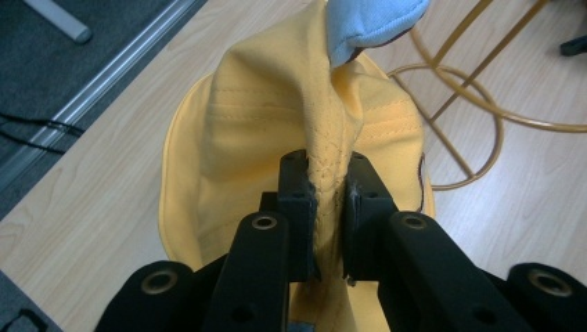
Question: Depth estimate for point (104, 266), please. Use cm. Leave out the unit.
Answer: 32.6

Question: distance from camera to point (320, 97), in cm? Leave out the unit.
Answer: 9.0

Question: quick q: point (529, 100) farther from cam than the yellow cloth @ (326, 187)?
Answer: Yep.

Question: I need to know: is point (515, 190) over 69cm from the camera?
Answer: Nope.

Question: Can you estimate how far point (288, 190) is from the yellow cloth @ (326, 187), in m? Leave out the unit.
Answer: 0.012

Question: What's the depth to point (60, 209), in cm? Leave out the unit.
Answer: 34.6

